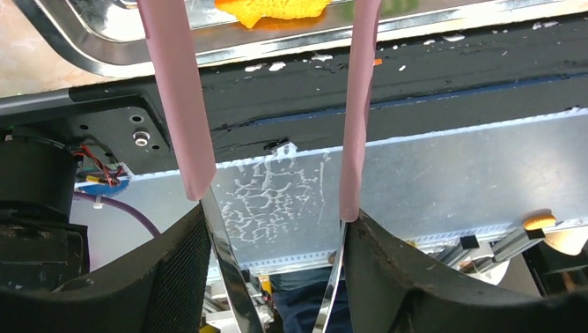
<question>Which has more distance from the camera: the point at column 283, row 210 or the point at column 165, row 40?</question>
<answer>point at column 283, row 210</answer>
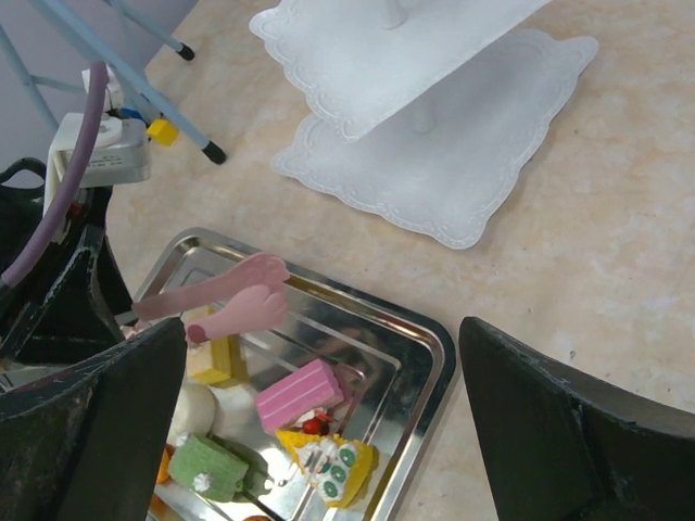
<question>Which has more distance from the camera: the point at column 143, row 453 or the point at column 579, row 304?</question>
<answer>point at column 579, row 304</answer>
